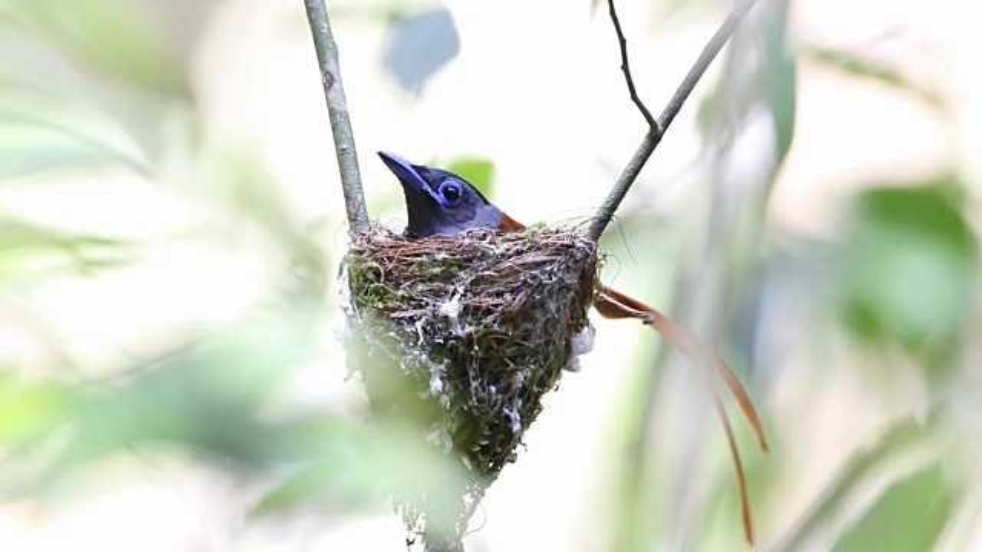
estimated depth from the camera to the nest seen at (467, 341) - 43.5 centimeters
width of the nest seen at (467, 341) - 8.2 centimeters
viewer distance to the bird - 54.8 centimeters
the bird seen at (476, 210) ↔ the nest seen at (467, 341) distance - 12.0 centimeters
